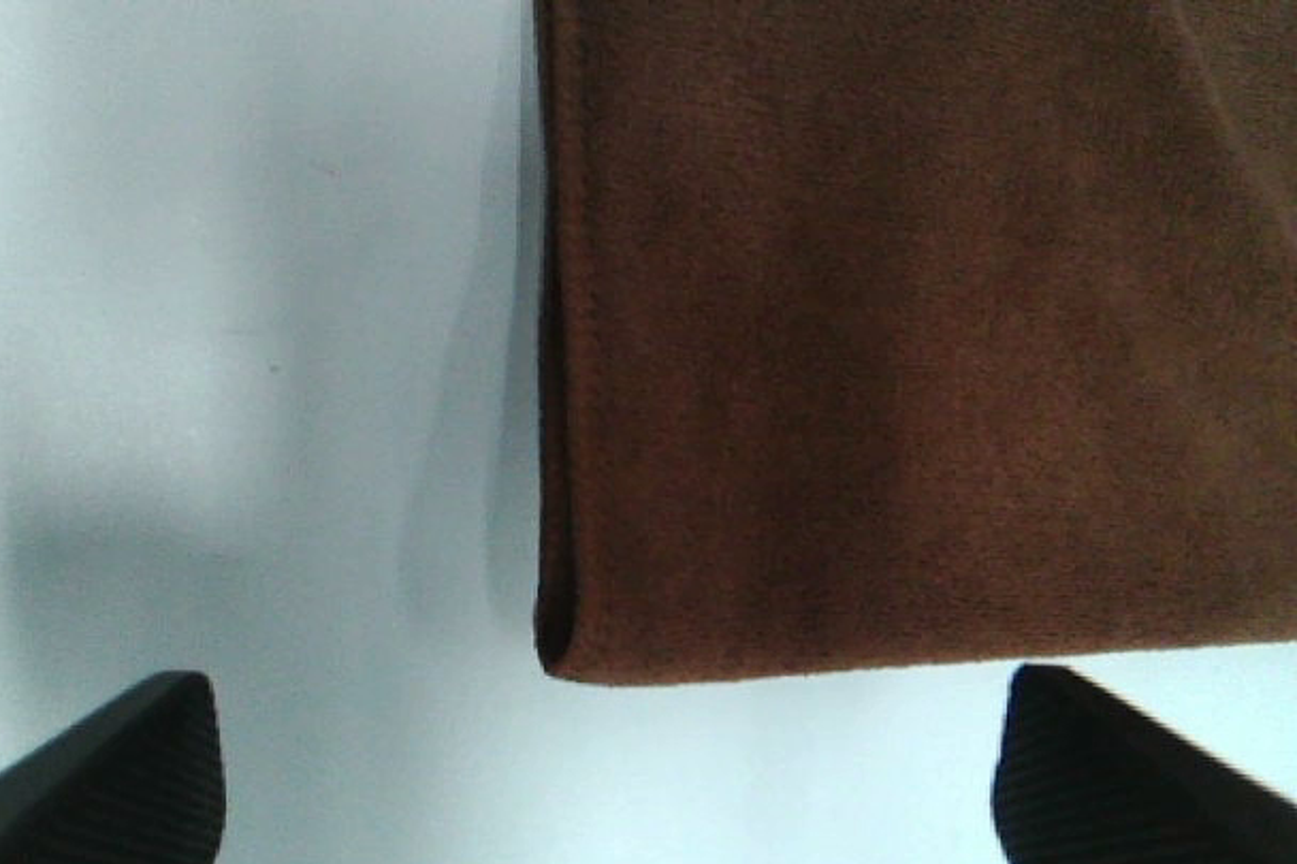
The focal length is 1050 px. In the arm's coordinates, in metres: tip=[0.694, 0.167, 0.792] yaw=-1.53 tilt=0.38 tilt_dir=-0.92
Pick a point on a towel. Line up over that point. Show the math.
Towel: pixel (892, 321)
Where the gripper would land: (494, 602)
Gap right in the picture: about 0.072 m
Gap up in the picture: about 0.047 m
Picture right, in the arm's axes = (cos(yaw), sin(yaw)) = (cos(-1.53), sin(-1.53)) = (0.041, -0.999)
Picture up, in the arm's axes = (-sin(yaw), cos(yaw)) = (0.999, 0.041)
Move = gap right * picture right + gap up * picture up = 0.072 * (0.041, -0.999) + 0.047 * (0.999, 0.041) = (0.050, -0.070) m
Goal = tip + move = (0.694, 0.167) + (0.050, -0.070) = (0.744, 0.097) m
Length of the move = sqrt(0.050^2 + (-0.070)^2) = 0.086 m
Lined up already (within 0.02 m)? 0.086 >= 0.02, so no
